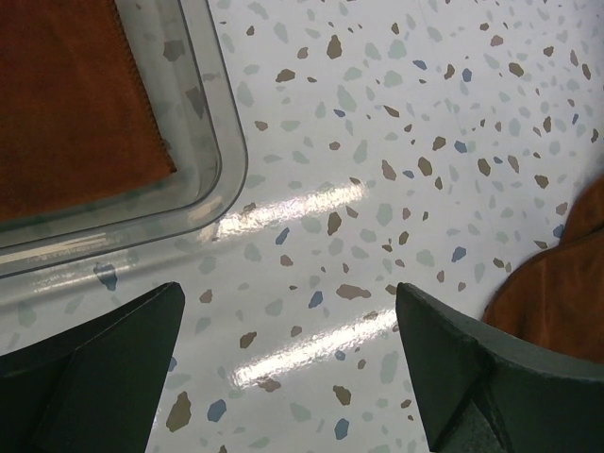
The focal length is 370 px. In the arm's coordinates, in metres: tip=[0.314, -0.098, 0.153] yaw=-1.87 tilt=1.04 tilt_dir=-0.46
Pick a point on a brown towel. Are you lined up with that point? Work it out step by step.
Brown towel: at (80, 139)
Going straight down, the gripper lands at: (244, 291)
Error right in the picture ≈ -0.113 m
Error up in the picture ≈ 0.096 m
Picture right, in the arm's axes = (cos(yaw), sin(yaw)) = (cos(-1.87), sin(-1.87)) = (-0.295, -0.956)
Picture up, in the arm's axes = (-sin(yaw), cos(yaw)) = (0.956, -0.295)
Move = error right × picture right + error up × picture up = -0.113 × (-0.295, -0.956) + 0.096 × (0.956, -0.295) = (0.125, 0.080) m
Target = tip + move = (0.314, -0.098) + (0.125, 0.080) = (0.439, -0.018) m
Length of the move = √(0.125² + 0.080²) = 0.148 m
Lined up (within 0.02 m)? 0.148 ≥ 0.02, so no
